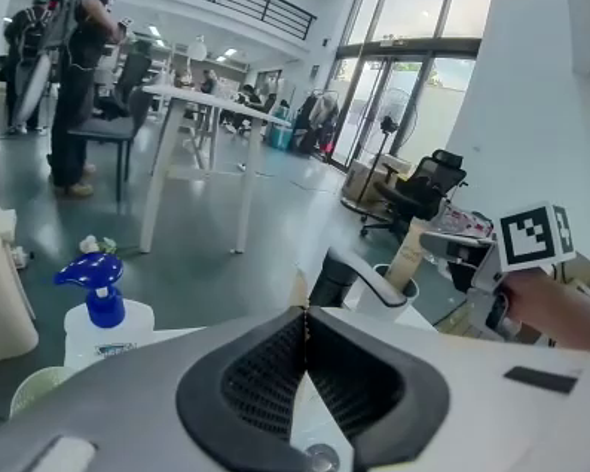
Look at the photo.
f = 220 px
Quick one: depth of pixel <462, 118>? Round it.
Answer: approx. 2.00 m
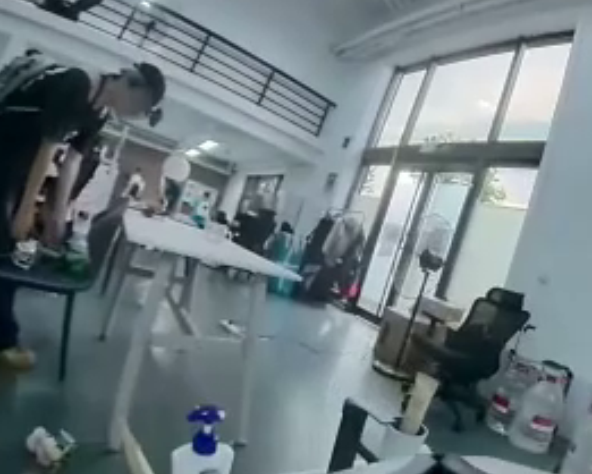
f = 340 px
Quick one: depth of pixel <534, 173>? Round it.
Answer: approx. 3.05 m
